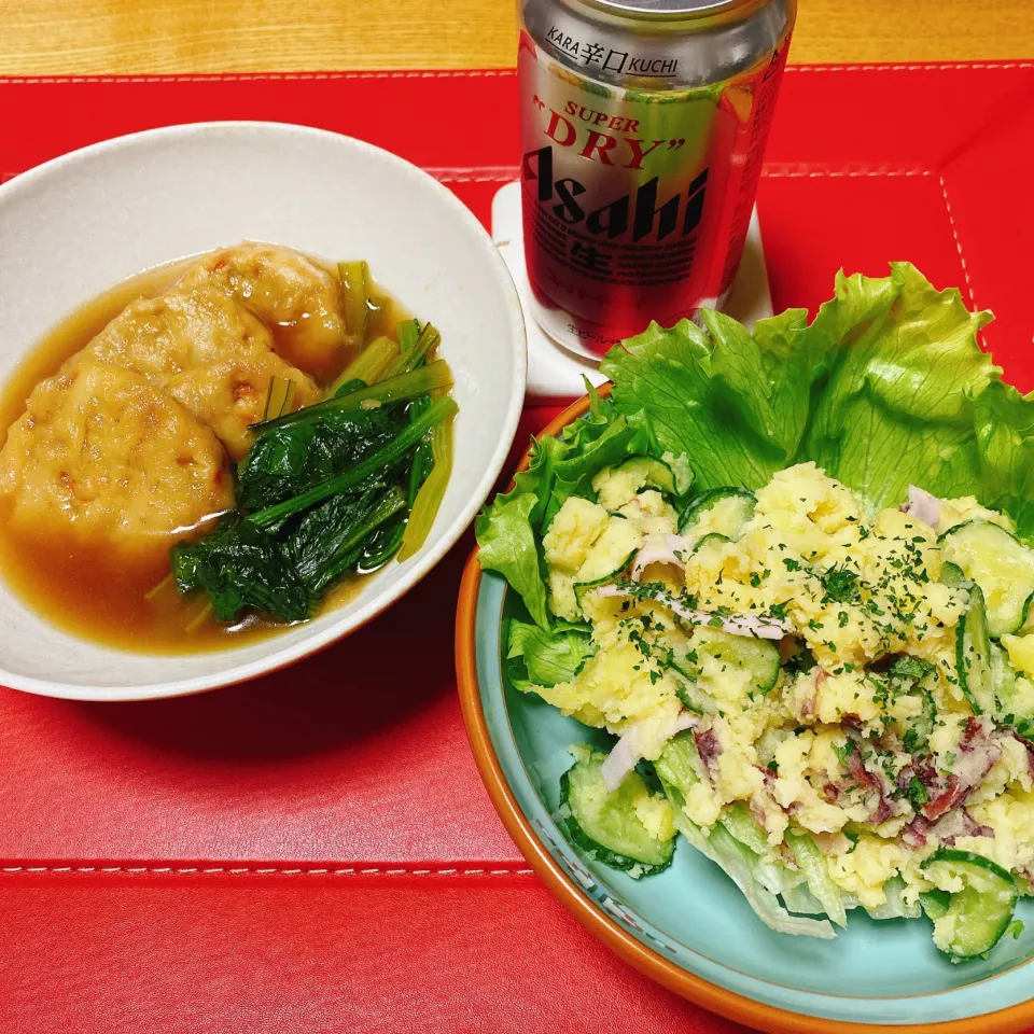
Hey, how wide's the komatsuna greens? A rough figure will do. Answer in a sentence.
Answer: Width-wise, the komatsuna greens comes in at 0.06 m.
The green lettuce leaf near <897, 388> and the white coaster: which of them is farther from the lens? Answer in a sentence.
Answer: Comparing the green lettuce leaf near <897, 388> with the white coaster, the object at greater depth is the white coaster.
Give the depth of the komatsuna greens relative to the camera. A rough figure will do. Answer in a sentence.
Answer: The depth of the komatsuna greens is 0.38 m.
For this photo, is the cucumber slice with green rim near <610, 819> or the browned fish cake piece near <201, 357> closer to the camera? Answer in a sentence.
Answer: Between the cucumber slice with green rim near <610, 819> and the browned fish cake piece near <201, 357>, the one more in the foreground is the cucumber slice with green rim.
